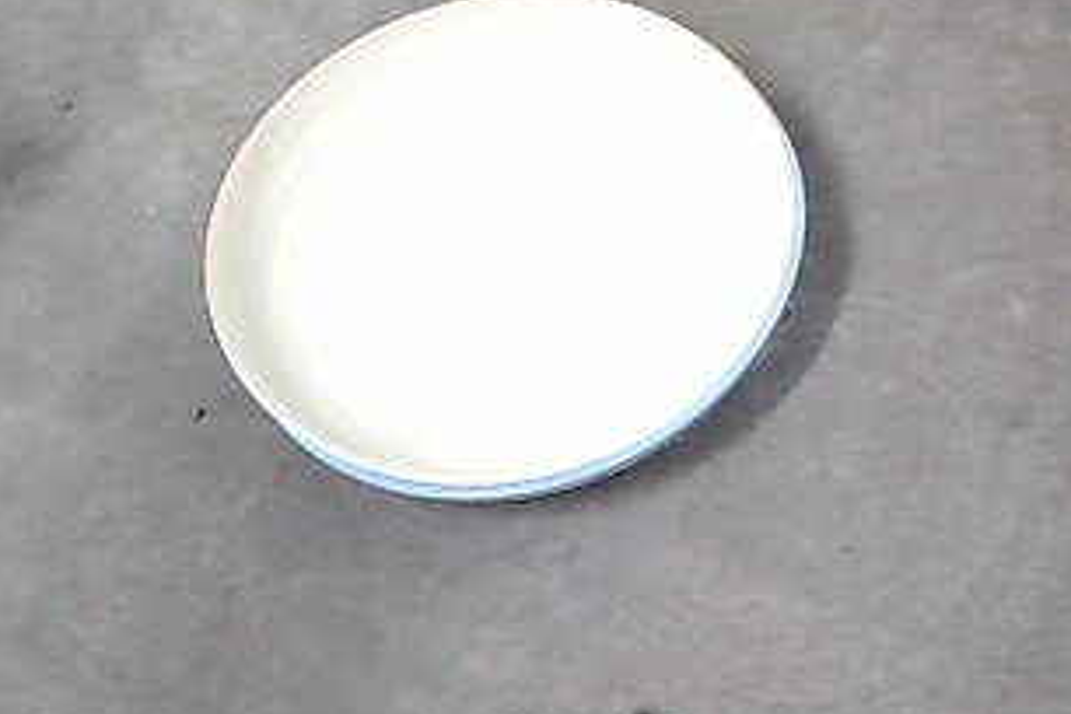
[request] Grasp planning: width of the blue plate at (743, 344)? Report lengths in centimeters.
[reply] Maybe 19.9 centimetres.
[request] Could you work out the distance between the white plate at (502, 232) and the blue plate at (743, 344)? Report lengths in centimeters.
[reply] Best guess: 10.1 centimetres.
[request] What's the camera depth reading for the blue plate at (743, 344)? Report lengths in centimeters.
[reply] The camera is 49.9 centimetres from the blue plate at (743, 344).
